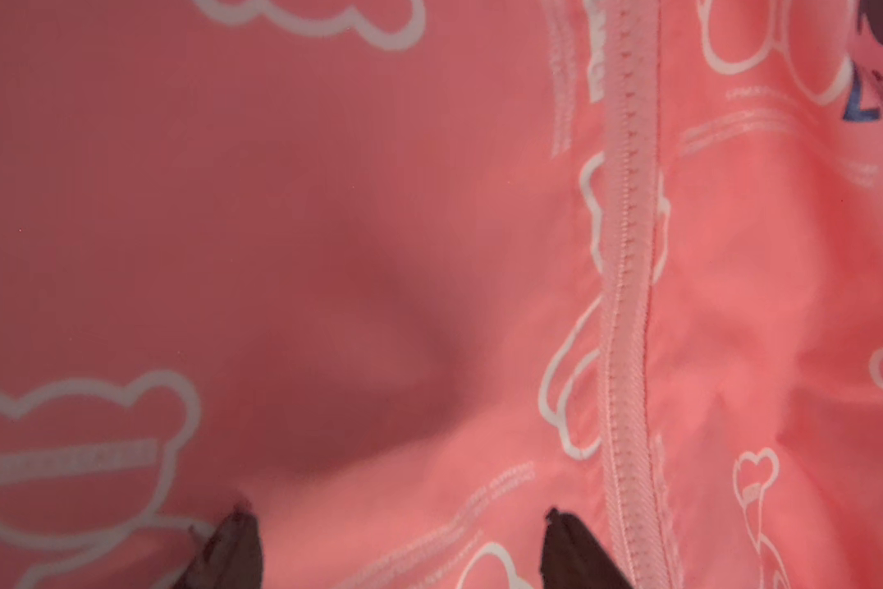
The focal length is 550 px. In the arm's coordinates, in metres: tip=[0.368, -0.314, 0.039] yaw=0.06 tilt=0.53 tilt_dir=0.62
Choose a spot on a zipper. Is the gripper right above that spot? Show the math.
Zipper: at (628, 175)
Where the gripper would land: (394, 509)
Gap right in the picture ≈ 0.052 m
Gap up in the picture ≈ 0.056 m
Picture right, in the arm's axes = (cos(yaw), sin(yaw)) = (cos(0.06), sin(0.06)) = (0.998, 0.060)
Picture up, in the arm's axes = (-sin(yaw), cos(yaw)) = (-0.060, 0.998)
Move = gap right × picture right + gap up × picture up = 0.052 × (0.998, 0.060) + 0.056 × (-0.060, 0.998) = (0.049, 0.059) m
Target = tip + move = (0.368, -0.314) + (0.049, 0.059) = (0.417, -0.255) m
Length of the move = √(0.049² + 0.059²) = 0.077 m
Lined up (within 0.02 m)? 0.077 ≥ 0.02, so no
